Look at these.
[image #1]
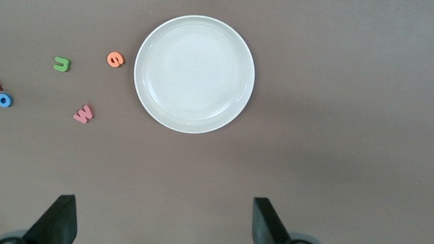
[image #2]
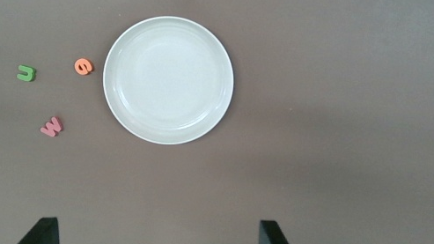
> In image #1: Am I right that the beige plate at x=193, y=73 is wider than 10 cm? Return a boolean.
True
